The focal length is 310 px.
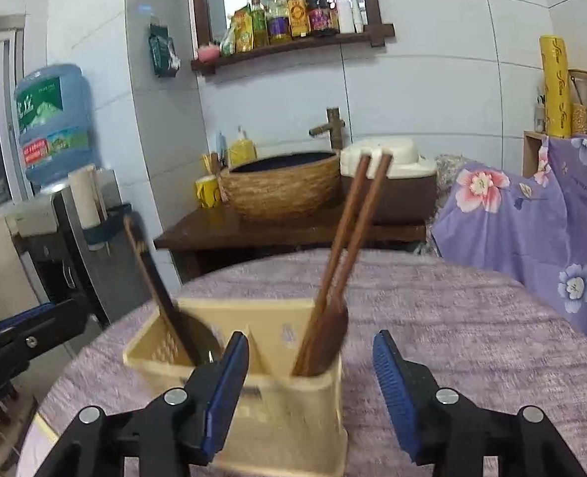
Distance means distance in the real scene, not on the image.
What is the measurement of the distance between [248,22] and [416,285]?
1.046m

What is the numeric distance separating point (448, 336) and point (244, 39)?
1109mm

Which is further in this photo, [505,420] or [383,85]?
[383,85]

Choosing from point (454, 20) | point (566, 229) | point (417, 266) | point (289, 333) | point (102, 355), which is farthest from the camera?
point (454, 20)

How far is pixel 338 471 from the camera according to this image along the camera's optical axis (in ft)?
0.677

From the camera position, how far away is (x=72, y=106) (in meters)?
0.725

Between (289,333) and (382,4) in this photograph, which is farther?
(382,4)

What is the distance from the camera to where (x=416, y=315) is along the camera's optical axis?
388 millimetres

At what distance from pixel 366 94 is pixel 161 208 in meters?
0.824

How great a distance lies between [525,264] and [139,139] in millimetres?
1127

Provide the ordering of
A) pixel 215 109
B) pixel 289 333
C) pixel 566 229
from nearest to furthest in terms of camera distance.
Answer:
pixel 289 333
pixel 566 229
pixel 215 109

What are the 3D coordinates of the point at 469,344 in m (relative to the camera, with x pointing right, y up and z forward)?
(0.216, -0.129, 0.315)

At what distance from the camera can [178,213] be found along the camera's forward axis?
1043mm

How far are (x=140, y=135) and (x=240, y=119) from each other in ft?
1.448

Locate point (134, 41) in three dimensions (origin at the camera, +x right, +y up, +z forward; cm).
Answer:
(-52.6, 65.2, 74.4)

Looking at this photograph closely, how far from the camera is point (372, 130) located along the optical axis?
106.1cm

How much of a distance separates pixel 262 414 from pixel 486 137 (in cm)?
119.1

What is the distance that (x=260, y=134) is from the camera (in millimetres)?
1167

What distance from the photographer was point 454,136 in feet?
3.230

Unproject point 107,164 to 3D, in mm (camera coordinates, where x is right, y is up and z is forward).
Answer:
(-653, 267, 911)

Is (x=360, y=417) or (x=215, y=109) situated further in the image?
(x=215, y=109)

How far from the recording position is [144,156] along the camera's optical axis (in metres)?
0.871

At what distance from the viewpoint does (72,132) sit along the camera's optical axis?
744mm
